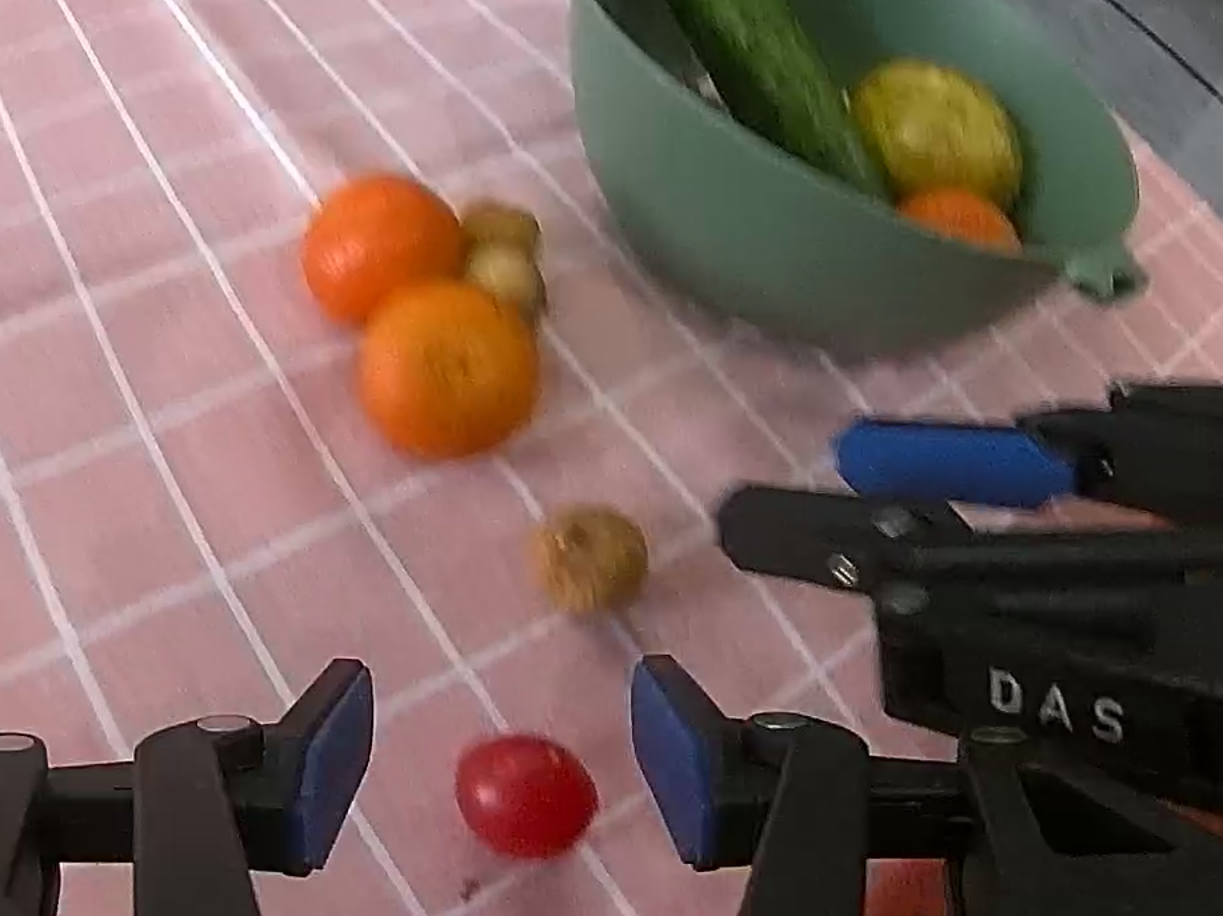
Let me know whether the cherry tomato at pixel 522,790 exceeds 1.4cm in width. Yes
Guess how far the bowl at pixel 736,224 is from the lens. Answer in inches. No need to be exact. 10in
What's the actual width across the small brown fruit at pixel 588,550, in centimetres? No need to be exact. 3cm
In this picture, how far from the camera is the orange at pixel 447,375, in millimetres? 230mm
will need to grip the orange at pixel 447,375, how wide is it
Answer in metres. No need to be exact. 0.04m
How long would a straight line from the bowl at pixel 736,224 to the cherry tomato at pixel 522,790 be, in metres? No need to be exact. 0.15m
